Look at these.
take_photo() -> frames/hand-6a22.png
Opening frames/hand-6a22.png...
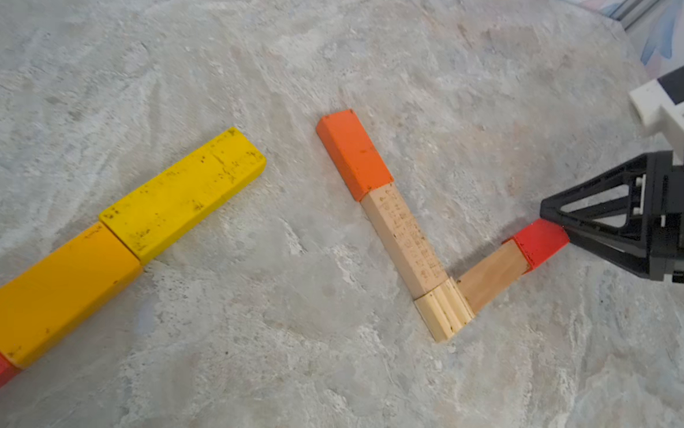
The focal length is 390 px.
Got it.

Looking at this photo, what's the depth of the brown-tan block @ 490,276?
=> It's 27.9cm away.
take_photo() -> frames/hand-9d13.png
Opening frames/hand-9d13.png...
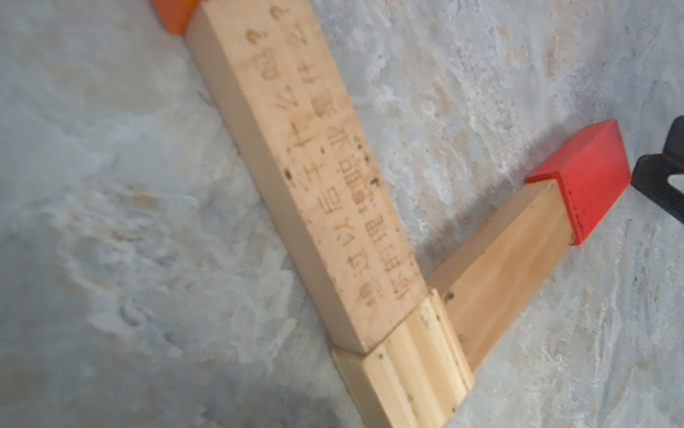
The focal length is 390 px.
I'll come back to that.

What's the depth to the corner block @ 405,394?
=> Approximately 9.2cm.
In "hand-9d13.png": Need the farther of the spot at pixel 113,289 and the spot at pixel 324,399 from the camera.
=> The spot at pixel 324,399 is the farther one.
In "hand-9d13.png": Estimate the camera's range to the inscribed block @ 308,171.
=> Its depth is about 8.3cm.
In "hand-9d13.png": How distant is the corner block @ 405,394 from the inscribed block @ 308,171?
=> It comes to 5.5cm.
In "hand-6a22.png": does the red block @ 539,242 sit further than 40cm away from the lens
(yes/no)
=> no
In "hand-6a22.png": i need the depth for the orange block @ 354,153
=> Somewhere near 27.5cm.
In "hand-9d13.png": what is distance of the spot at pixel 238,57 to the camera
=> Roughly 7.7cm from the viewpoint.
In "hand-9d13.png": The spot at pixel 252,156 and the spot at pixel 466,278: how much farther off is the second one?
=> It's 2.6cm farther away.
